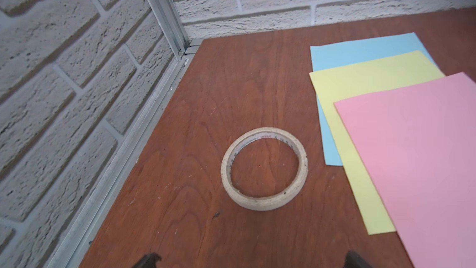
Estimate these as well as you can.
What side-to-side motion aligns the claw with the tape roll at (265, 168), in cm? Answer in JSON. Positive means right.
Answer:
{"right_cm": 1.5}
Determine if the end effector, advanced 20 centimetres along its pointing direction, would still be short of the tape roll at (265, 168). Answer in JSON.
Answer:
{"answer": false}
